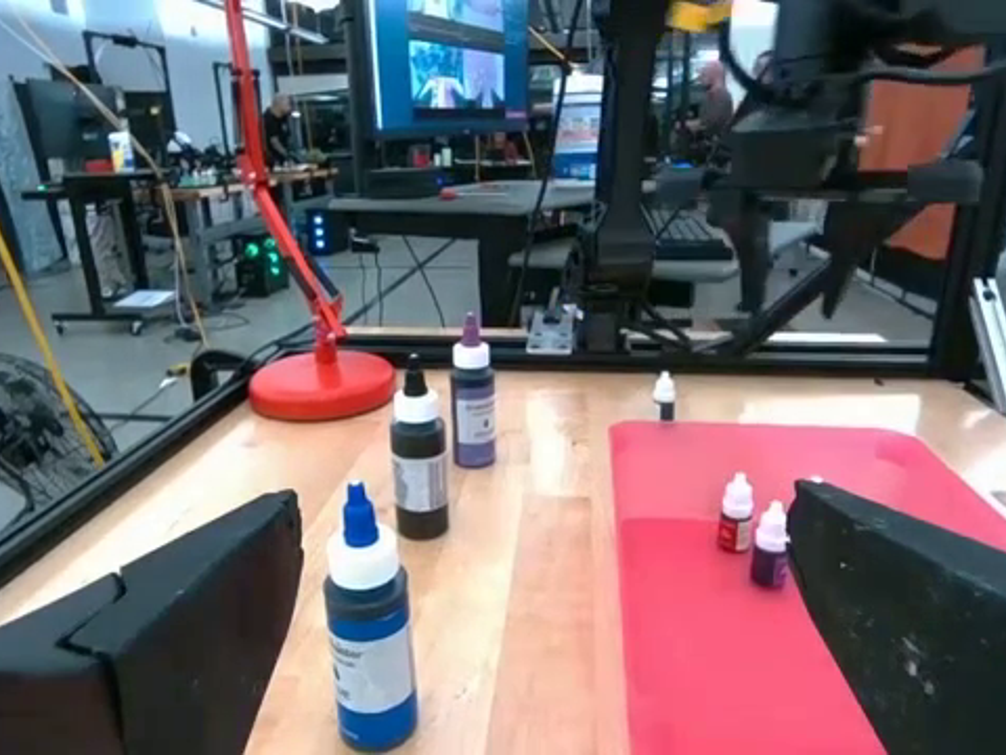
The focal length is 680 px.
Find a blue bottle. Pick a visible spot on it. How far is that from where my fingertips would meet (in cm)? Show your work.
Where the fingertips would meet: at (540, 502), depth ≈ 11.0 cm
Blue bottle: at (367, 600), depth ≈ 26.6 cm
Ahead = object depth - fingertip depth = 26.6 - 11.0 = 15.6 cm
Right of the fingertips ≈ -5.3 cm
Down from the fingertips ≈ 6.6 cm
Total distance = sqrt(ahead^2 + right^2 + down^2) = sqrt(15.6^2 + (-5.3)^2 + 6.6^2) = 17.7 cm
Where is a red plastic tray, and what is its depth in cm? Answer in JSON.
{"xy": [734, 682], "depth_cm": 32.5}
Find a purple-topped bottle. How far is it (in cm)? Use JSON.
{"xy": [474, 378], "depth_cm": 51.6}
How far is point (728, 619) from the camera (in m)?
0.37
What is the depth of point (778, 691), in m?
0.32
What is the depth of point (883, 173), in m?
0.39
